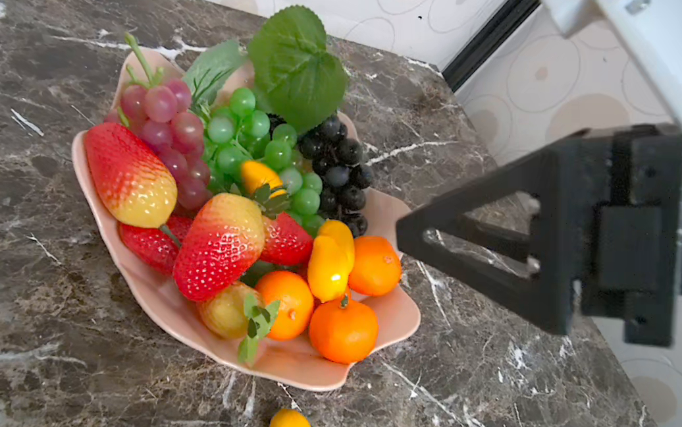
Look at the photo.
Q1. At what distance from the camera does the pink fruit bowl seen at (287,366) appear? [centimeters]
A1. 25 cm

Q2. which one closer to camera, point (2,359) or point (544,54)?
A2. point (2,359)

Q3. Taking depth into account, what's the distance between the pink fruit bowl seen at (287,366) and point (472,8)? [centimeters]
A3. 66 cm

Q4. How far apart are point (544,54) and point (70,366) in real space, point to point? [centimeters]
A4. 76 cm

Q5. Point (472,8) vs point (225,324): is the first one farther from the camera? Return a boolean.
A5. true

Q6. Which would the camera see as farther away: point (383,101) or point (340,258)?
A6. point (383,101)

